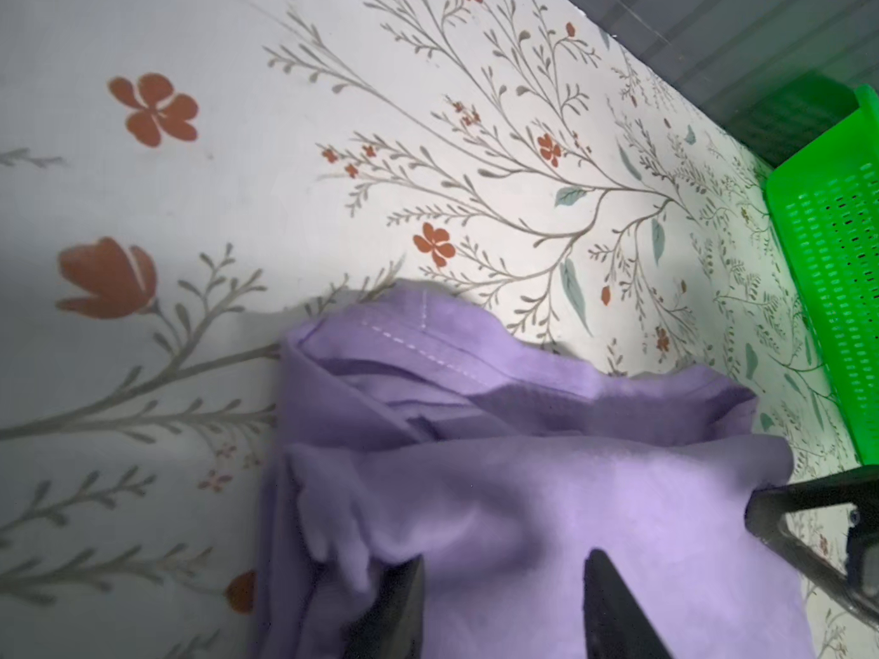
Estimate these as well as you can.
Robot: what's my move to the green basket near <851, 222> in my own frame, on all axes? (in millimetres) Answer in JSON. Positive means right and down and forward. Answer: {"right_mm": 310, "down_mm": -1, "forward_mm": 308}
